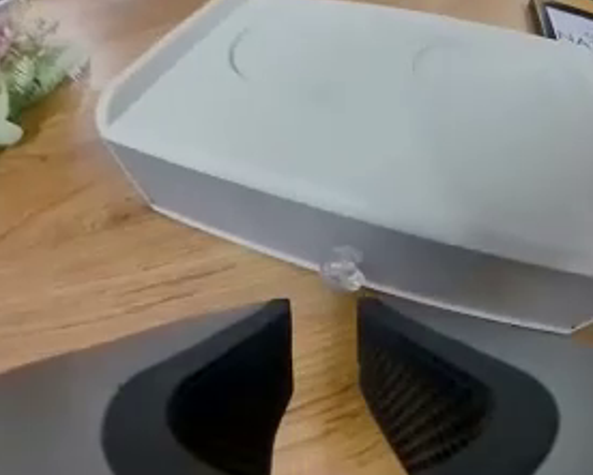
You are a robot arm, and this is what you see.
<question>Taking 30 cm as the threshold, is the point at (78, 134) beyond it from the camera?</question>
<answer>No</answer>
